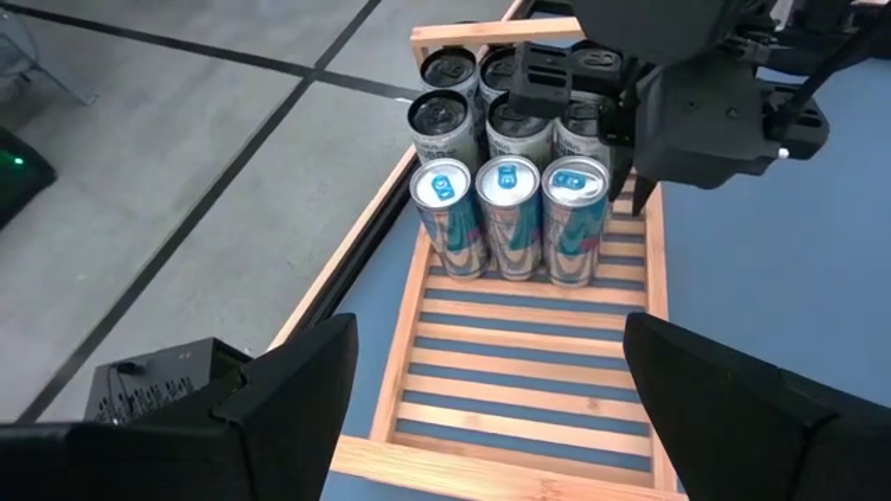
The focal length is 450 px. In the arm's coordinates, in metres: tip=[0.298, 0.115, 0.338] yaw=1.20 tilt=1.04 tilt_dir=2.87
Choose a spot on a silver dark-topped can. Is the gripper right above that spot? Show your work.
Silver dark-topped can: at (440, 117)
Spot straight below the gripper: (521, 480)
Offset right in the picture ≈ -0.041 m
Offset up in the picture ≈ 0.282 m
Picture right, in the arm's axes = (cos(yaw), sin(yaw)) = (cos(1.20), sin(1.20)) = (0.362, 0.932)
Picture up, in the arm's axes = (-sin(yaw), cos(yaw)) = (-0.932, 0.362)
Move = offset right * picture right + offset up * picture up = -0.041 * (0.362, 0.932) + 0.282 * (-0.932, 0.362) = (-0.278, 0.064) m
New position = tip + move = (0.298, 0.115) + (-0.278, 0.064) = (0.020, 0.179) m
Length of the move = sqrt((-0.278)^2 + 0.064^2) = 0.285 m
Lined up (within 0.02 m)? 0.285 >= 0.02, so no
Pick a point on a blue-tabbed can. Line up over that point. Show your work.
Blue-tabbed can: at (577, 174)
Spot straight below the gripper: (521, 480)
Offset right in the picture ≈ 0.064 m
Offset up in the picture ≈ 0.217 m
Picture right, in the arm's axes = (cos(yaw), sin(yaw)) = (cos(1.20), sin(1.20)) = (0.362, 0.932)
Picture up, in the arm's axes = (-sin(yaw), cos(yaw)) = (-0.932, 0.362)
Move = offset right * picture right + offset up * picture up = 0.064 * (0.362, 0.932) + 0.217 * (-0.932, 0.362) = (-0.179, 0.138) m
New position = tip + move = (0.298, 0.115) + (-0.179, 0.138) = (0.119, 0.253) m
Length of the move = sqrt((-0.179)^2 + 0.138^2) = 0.226 m
Lined up before moving (within 0.02 m)? 0.226 >= 0.02, so no
